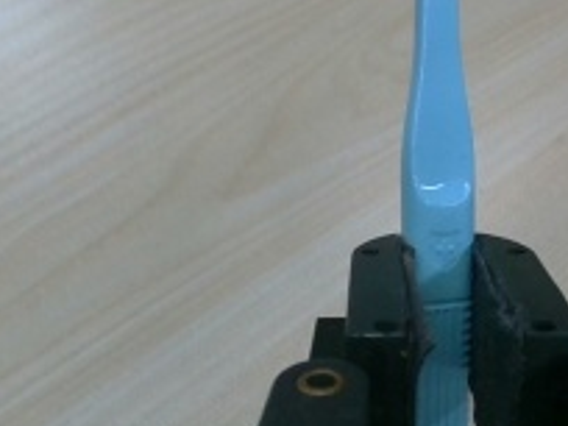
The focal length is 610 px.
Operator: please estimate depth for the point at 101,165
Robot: ~0.221 m.
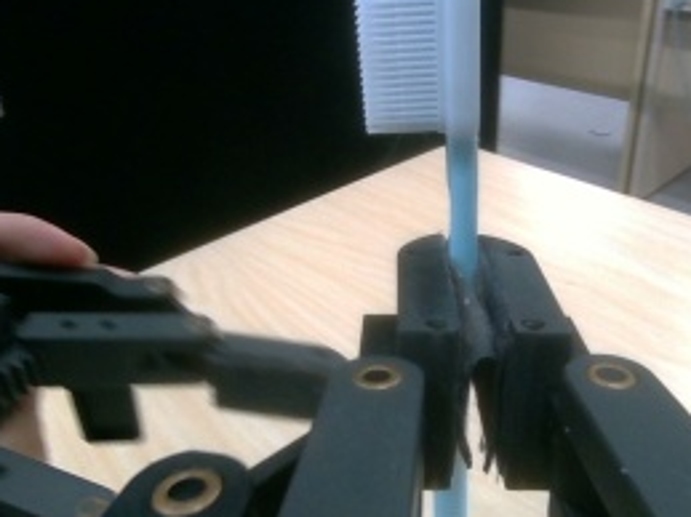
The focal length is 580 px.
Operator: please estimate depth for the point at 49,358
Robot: ~0.162 m.
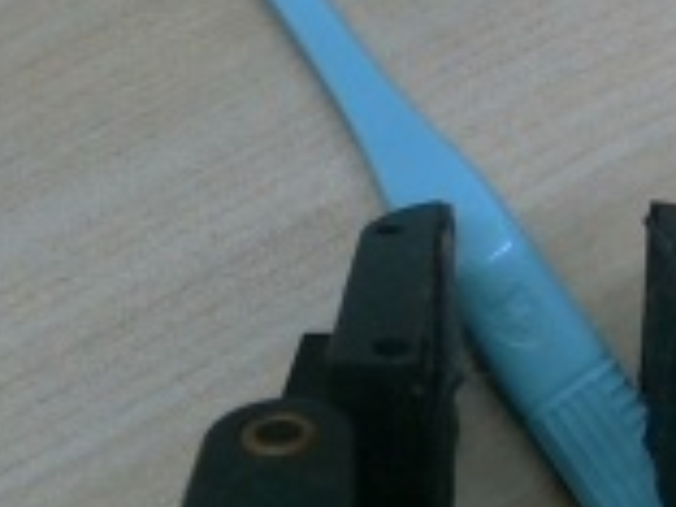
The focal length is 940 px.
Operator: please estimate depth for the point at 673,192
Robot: ~0.112 m.
